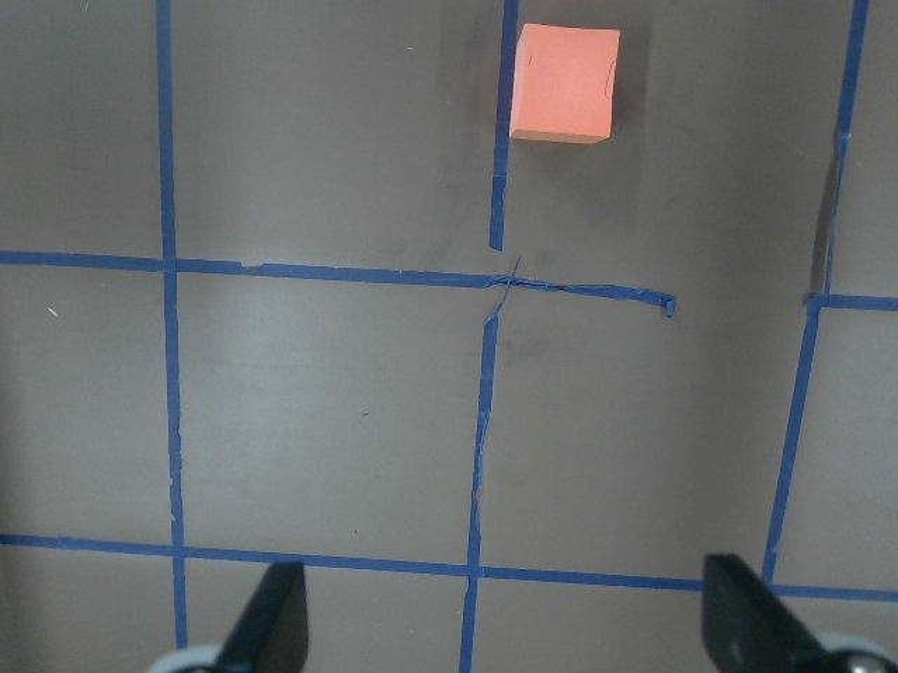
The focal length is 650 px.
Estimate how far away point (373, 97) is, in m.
0.46
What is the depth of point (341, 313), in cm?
49.2
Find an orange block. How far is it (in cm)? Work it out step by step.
Pixel: (563, 63)
Endpoints: (514, 79), (612, 88)
Size in the image = sqrt((612 - 514)^2 + (88 - 79)^2) = 98 px
Real size: about 6.0 cm
Depth = focal length * real size / size in the image = 650 * 6.0 / 98 = 39.8 cm
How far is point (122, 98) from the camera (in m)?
0.46
